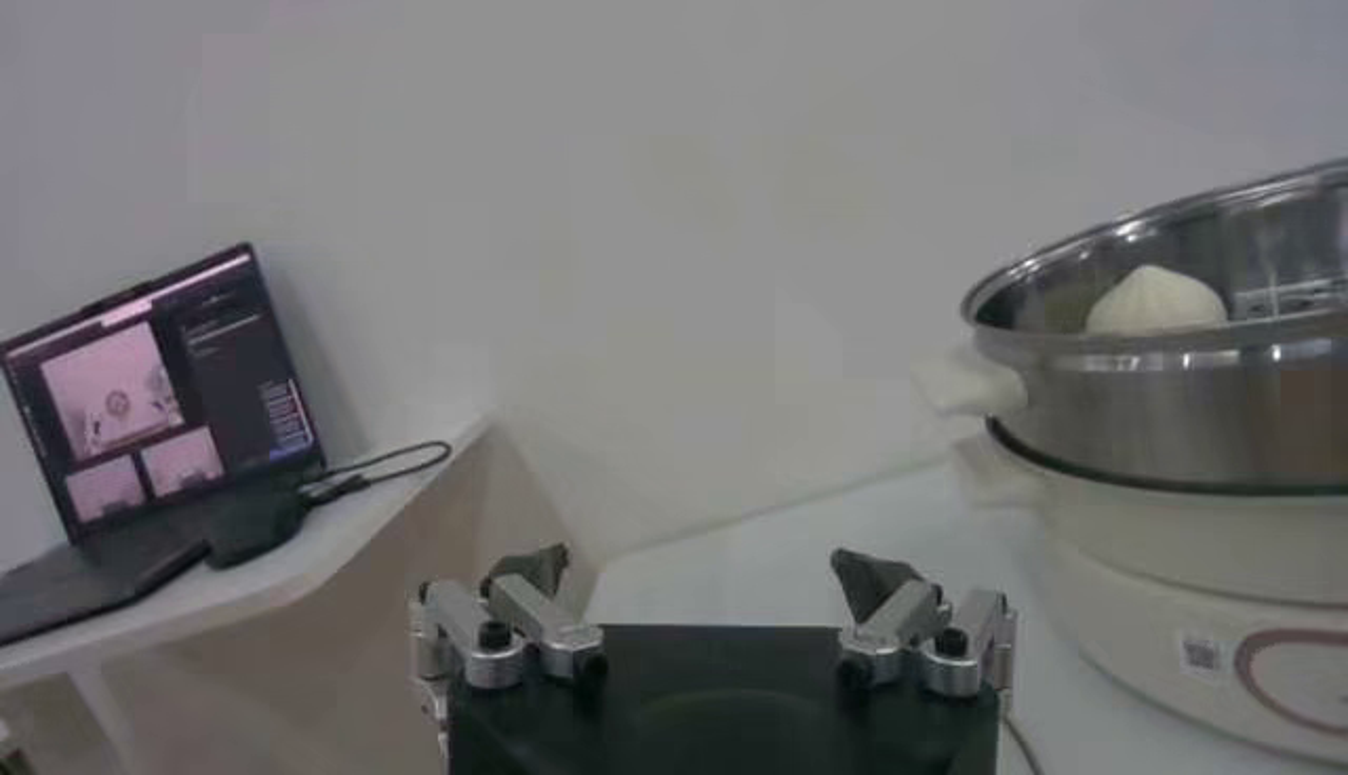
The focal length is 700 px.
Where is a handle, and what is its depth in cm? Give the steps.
Position in the image: (965, 384)
Endpoints: (913, 381), (1022, 381)
Size in the image = 1022 − 913 = 109 px
Physical size ≈ 6.0 cm
Distance from the camera = focal length × physical size / size in the image = 700 × 6.0 / 109 = 38.5 cm
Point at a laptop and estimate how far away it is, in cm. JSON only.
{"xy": [152, 380], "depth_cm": 74.8}
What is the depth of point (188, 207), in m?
0.729
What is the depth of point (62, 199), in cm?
74.2
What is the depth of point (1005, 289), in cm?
46.1
